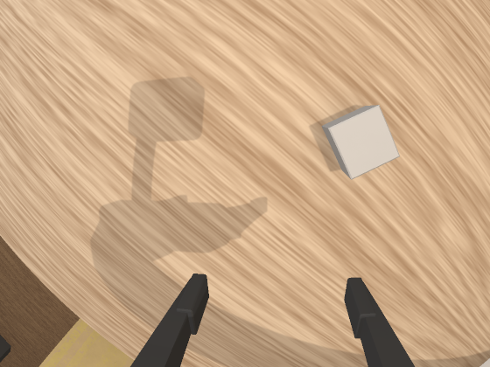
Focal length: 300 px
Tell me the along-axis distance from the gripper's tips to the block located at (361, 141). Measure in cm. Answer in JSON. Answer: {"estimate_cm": 11.8}
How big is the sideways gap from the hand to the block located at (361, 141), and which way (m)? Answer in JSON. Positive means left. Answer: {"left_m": -0.063}
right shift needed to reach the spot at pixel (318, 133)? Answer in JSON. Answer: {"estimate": true}
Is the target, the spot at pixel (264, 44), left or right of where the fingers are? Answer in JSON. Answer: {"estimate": "left"}
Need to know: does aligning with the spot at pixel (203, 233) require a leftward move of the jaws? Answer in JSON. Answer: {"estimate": true}
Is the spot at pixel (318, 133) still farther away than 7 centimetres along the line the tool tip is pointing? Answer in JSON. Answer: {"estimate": true}
